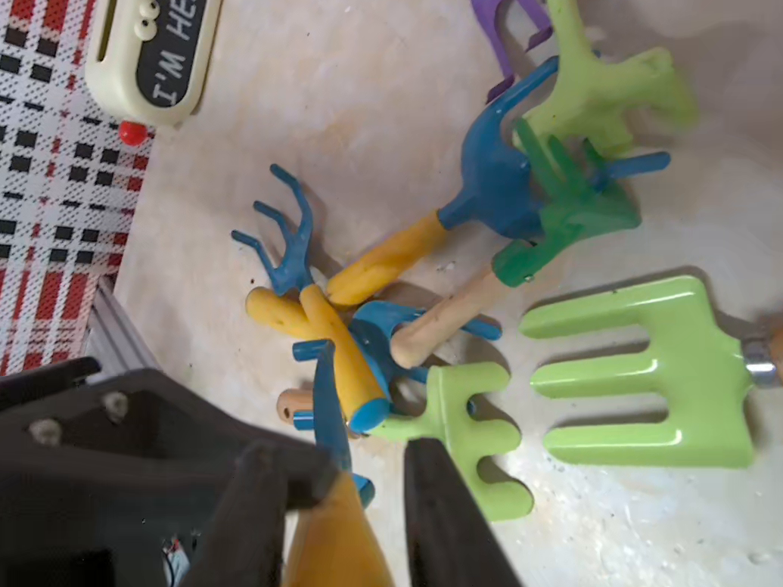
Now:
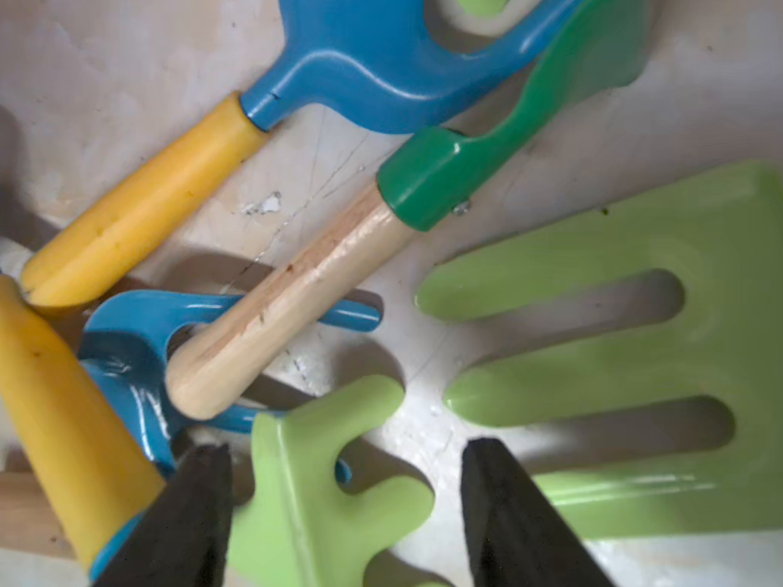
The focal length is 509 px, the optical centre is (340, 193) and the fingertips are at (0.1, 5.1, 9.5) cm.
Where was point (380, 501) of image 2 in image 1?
[489, 429]
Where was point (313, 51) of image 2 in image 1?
[473, 194]
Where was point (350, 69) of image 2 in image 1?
[489, 204]
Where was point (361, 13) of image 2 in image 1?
[498, 179]
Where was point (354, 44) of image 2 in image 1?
[493, 193]
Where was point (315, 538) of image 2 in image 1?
[453, 439]
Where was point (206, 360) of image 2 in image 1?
[408, 337]
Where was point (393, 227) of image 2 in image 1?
[498, 284]
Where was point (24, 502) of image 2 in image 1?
[314, 401]
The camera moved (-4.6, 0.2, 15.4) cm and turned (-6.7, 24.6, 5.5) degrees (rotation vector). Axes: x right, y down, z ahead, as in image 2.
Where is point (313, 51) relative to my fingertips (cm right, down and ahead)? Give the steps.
Same point in image 1: (473, 194)
Lens distortion: small, but non-square pixels can throw off triangulation
Depth ≈ 13.9 cm
Right of the camera ≈ -0.7 cm
Down from the camera ≈ -3.6 cm
Offset = (right, down, depth) − fingertips = (-0.7, -3.6, 13.9) − (0.1, 5.1, 9.5) = (-0.8, -8.7, 4.4) cm
Between the fingers? no
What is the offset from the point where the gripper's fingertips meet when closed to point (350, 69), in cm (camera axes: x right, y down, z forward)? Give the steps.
Same point in image 1: (489, 204)
Lens distortion: small
With the camera's turn undone = (489, 204) rotated by (6.7, -24.6, -5.5) degrees = (264, 141)
Disparity in x = 264 − 350 = -86 px
Pixels from centre = 264 − 340 = -76 px
Depth = (focal length × move right − pixels from centre × move ahead) ÷ disparity = (509 × (-4.6) − (-76) × 15.4) ÷ (-86) = (-2341.4 − (-1170.4)) ÷ (-86) = -1171 ÷ (-86) = 13.6 cm
Right of the camera ≈ 0.3 cm
Down from the camera ≈ -3.1 cm
Offset = (right, down, depth) − fingertips = (0.3, -3.1, 13.6) − (0.1, 5.1, 9.5) = (0.2, -8.2, 4.1) cm
Between the fingers? no
